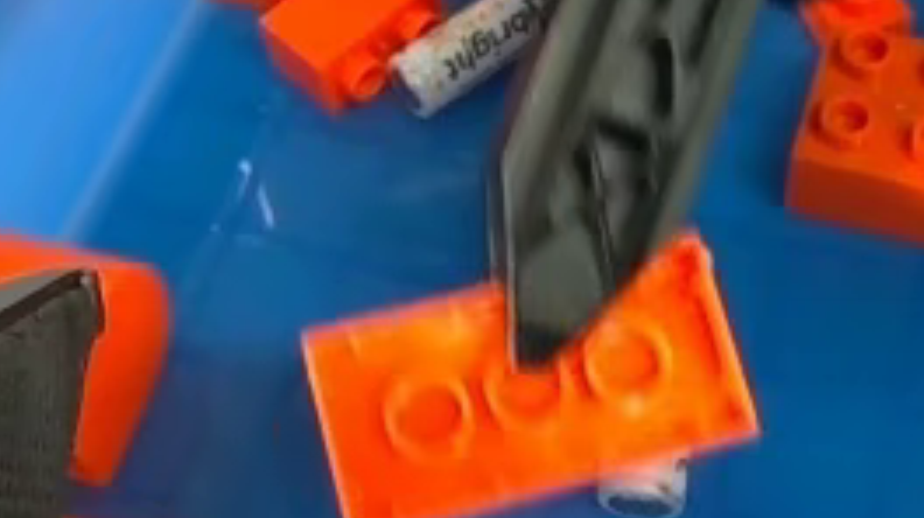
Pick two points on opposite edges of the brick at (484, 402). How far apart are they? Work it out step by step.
Physical span ≈ 5.5 cm
Opposite edges: (326, 442), (733, 340)
Span in the image = √((733 - 326)² + (442 - 340)²) = 420 px
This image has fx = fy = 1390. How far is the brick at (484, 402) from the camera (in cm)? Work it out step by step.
Depth = focal length × physical span / span in the image = 1390 × 5.5 / 420 = 18.2 cm
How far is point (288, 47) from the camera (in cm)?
25.6
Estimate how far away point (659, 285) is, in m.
0.19
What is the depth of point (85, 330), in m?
0.10
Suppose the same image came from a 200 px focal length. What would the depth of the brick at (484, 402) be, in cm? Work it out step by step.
Depth = focal length × physical span / span in the image = 200 × 5.5 / 420 = 2.6 cm
